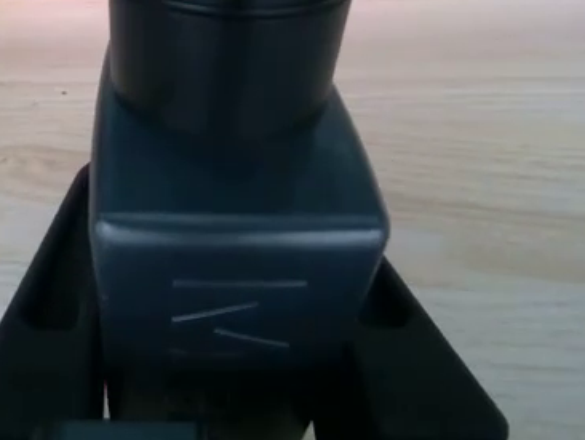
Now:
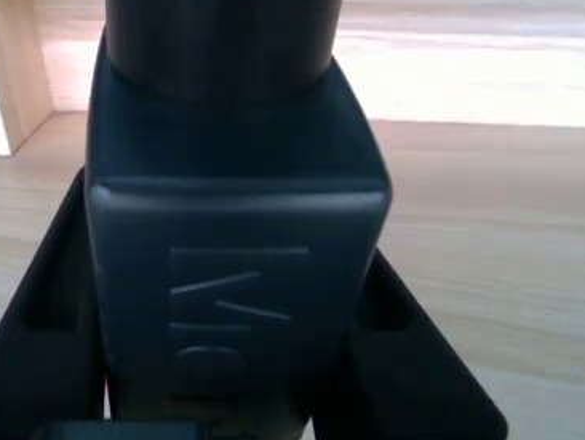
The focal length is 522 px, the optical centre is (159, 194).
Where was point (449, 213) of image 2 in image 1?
[502, 74]
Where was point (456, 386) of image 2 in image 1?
on the gripper
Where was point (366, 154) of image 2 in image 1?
on the gripper
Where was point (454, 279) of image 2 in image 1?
[528, 162]
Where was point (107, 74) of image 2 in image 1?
on the gripper
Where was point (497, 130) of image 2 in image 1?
out of view
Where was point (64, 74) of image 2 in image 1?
out of view
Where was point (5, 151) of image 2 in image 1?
out of view
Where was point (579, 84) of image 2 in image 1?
out of view
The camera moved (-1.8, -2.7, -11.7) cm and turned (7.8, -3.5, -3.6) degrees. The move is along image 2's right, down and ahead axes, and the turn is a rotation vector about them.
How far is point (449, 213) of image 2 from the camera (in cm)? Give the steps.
Same point in image 1: (502, 74)
Lens distortion: small
With the camera's turn undone = (502, 74) rotated by (-7.8, 3.5, 3.6) degrees = (547, 166)
Disparity in x = 547 − 449 = 98 px
Pixels from centre = 547 − 159 = 388 px
Depth = (focal length × move right − pixels from centre × move ahead) ÷ disparity = (522 × (-1.8) − 388 × (-11.7)) ÷ 98 = (-939.6 − (-4539.6)) ÷ 98 = 3600 ÷ 98 = 36.7 cm
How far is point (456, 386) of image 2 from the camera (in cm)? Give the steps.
Same point in image 1: it moves with the camera, so can't triangulate
Depth ≈ 7.1 cm
